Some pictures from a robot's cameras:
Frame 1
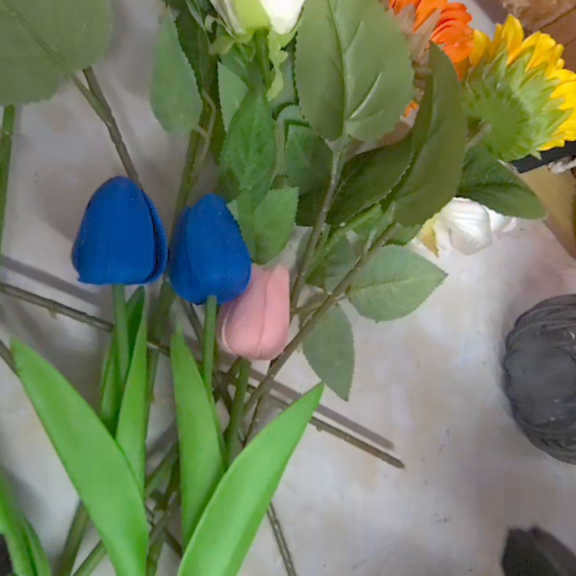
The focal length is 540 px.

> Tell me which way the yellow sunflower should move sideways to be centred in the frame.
left
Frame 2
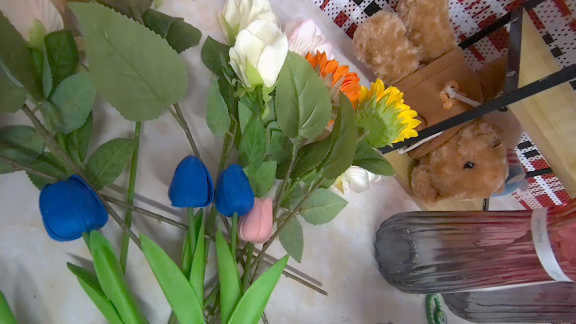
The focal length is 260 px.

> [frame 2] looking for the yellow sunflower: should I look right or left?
right
